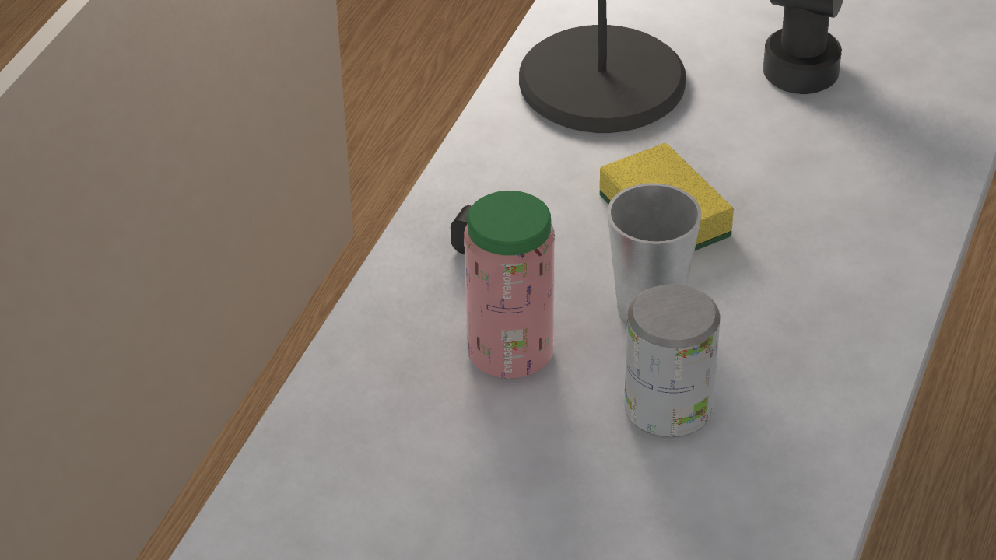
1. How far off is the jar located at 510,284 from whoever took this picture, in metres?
1.77
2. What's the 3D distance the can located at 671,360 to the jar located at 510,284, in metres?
0.15
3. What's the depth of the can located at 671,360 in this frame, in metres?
1.73
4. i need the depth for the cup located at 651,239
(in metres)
1.89
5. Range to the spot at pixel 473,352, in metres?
1.84
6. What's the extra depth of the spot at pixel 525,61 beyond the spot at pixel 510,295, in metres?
0.38
